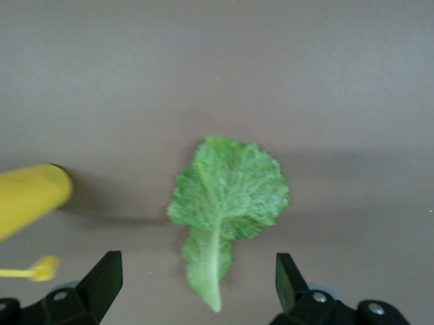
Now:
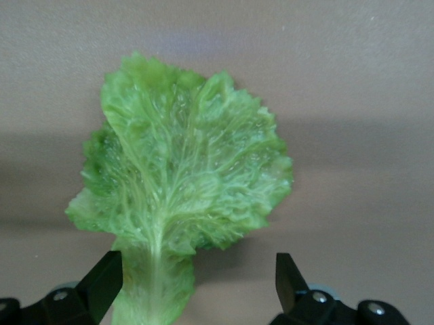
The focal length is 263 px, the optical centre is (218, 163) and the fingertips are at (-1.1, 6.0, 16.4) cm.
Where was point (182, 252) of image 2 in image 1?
[228, 238]
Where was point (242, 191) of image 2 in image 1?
[262, 204]
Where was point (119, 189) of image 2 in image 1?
[193, 202]
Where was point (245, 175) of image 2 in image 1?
[264, 195]
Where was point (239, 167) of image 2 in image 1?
[260, 191]
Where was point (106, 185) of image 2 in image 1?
[186, 200]
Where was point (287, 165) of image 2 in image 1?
[286, 190]
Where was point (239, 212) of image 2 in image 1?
[260, 216]
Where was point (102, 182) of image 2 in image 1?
[184, 198]
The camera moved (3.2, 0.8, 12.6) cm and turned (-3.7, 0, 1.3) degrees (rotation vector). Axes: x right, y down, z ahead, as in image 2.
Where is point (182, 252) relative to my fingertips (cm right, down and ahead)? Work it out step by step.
Same point in image 1: (228, 238)
Lens distortion: small
Corrected for the turn = (228, 238) rotated by (3.7, 0, -1.3) degrees = (229, 220)
Disparity in x = 229 − 182 = 47 px
Pixels from centre = 229 − 218 = 11 px
Depth = (focal length × move right − pixels from centre × move ahead) / disparity = (263 × 3.2 − 11 × 12.6) / 47 = (841.6 − 138.6) / 47 = 703 / 47 = 15.0 cm
Right of the camera = (x − centre x) × depth / focal length = (182 − 218) × 15.0 / 263 = -2.1 cm
Down from the camera = (y − centre y) × depth / focal length = (252 − 163) × 15.0 / 263 = 5.1 cm
From the fingertips = (right, down, depth) − fingertips = (-2.1, 5.1, 15.0) − (-1.1, 6.0, 16.4) = (-1.0, -0.9, -1.4) cm
Is that point where the fingertips would close? maybe
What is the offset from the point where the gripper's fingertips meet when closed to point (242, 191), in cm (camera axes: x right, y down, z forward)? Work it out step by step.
Same point in image 1: (262, 204)
Lens distortion: small
Corrected for the turn = (262, 204) rotated by (3.7, 0, -1.3) degrees = (262, 186)
Disparity in x = 262 − 242 = 20 px
Pixels from centre = 262 − 218 = 44 px
Depth = (focal length × move right − pixels from centre × move ahead) / disparity = (263 × 3.2 − 44 × 12.6) / 20 = (841.6 − 554.4) / 20 = 287.2 / 20 = 14.4 cm
Right of the camera = (x − centre x) × depth / focal length = (242 − 218) × 14.4 / 263 = 1.3 cm
Down from the camera = (y − centre y) × depth / focal length = (191 − 163) × 14.4 / 263 = 1.5 cm
From the fingertips = (right, down, depth) − fingertips = (1.3, 1.5, 14.4) − (-1.1, 6.0, 16.4) = (2.4, -4.5, -2.0) cm
Is that point where the fingertips would close? no
